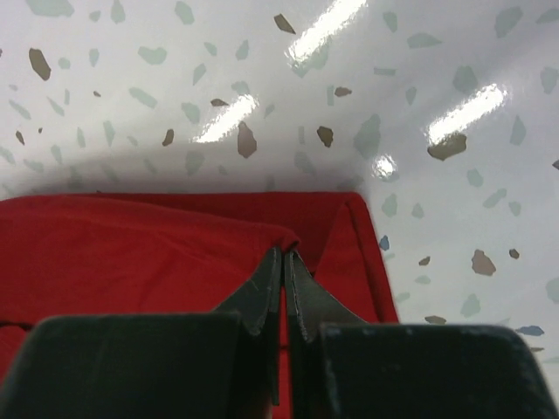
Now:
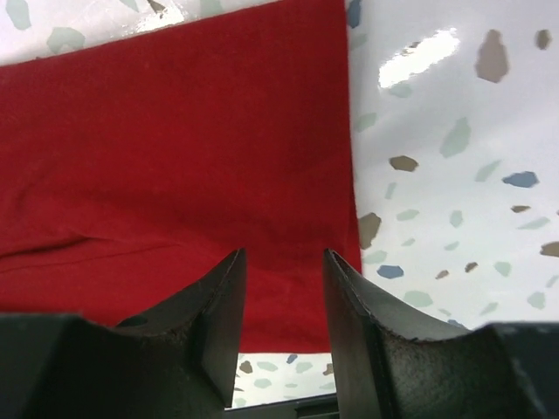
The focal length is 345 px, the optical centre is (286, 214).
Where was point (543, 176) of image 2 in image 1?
[547, 328]
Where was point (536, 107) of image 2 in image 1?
[524, 288]
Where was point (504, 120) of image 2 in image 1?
[503, 295]
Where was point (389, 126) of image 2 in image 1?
[419, 299]
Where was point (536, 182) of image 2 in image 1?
[543, 332]
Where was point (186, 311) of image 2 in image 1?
on the gripper
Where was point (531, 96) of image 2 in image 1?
[518, 282]
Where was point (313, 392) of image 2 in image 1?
out of view
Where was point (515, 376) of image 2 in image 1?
on the gripper
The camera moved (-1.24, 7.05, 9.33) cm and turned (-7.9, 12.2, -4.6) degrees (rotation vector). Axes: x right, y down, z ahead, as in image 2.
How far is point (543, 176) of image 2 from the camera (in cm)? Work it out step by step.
In image 1: (547, 328)
Lens distortion: small
Without the rotation = (547, 328) rotated by (7.9, -12.2, 4.6) degrees = (433, 282)
Parallax in x = 433 − 543 = -110 px
Pixels from centre = 433 − 286 = 147 px
Depth = (focal length × move right − pixels from centre × move ahead) / parallax = (345 × (-1.24) − 147 × 9.33) / (-110) = (-427.8 − 1371.51) / (-110) = -1799.31 / (-110) = 16.4 cm
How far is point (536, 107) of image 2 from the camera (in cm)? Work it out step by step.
In image 1: (524, 288)
Lens distortion: small
Without the rotation = (524, 288) rotated by (7.9, -12.2, 4.6) degrees = (421, 248)
Parallax in y = 248 − 107 = 141 px
Pixels from centre = 248 − 214 = 34 px
Depth = (focal length × move down − pixels from centre × move ahead) / parallax = (345 × 7.05 − 34 × 9.33) / 141 = (2432.25 − 317.22) / 141 = 2115.03 / 141 = 15.0 cm
